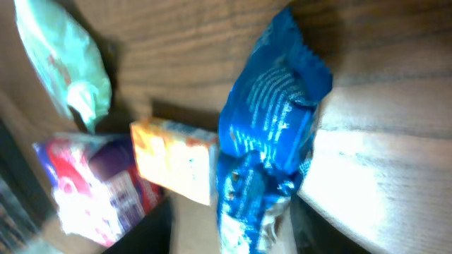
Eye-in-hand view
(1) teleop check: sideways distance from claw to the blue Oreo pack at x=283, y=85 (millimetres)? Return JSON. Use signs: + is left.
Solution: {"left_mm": -23}
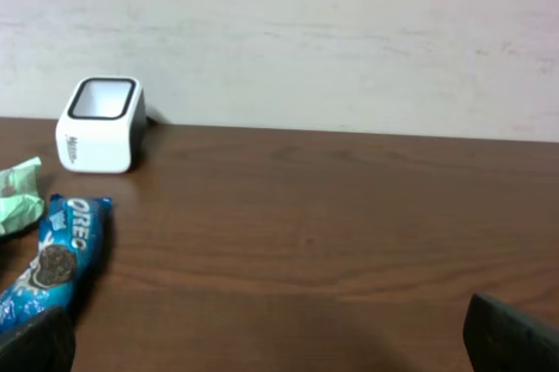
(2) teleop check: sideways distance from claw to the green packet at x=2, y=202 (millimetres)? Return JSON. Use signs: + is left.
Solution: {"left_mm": 239}
